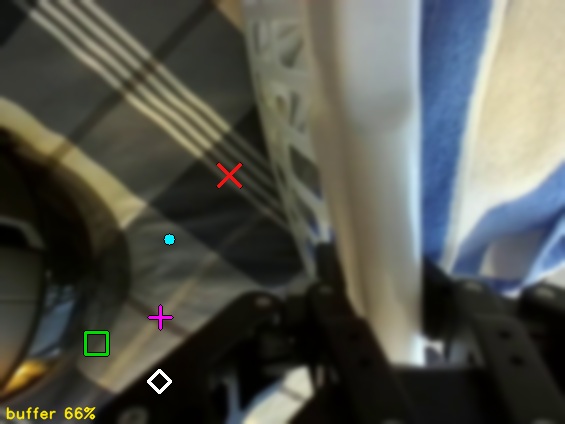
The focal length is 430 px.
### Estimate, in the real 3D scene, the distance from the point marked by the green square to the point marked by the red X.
Roughly 6.8 inches in a straight line.

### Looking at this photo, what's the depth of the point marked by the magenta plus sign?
15.1 inches.

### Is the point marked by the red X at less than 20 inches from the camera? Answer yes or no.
yes

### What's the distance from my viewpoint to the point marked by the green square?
Estimated at 13.8 inches.

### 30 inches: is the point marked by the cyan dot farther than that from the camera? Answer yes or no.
no

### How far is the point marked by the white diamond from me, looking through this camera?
Looks like 3.5 inches.

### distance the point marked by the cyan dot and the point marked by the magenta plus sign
My estimate is 2.8 inches.

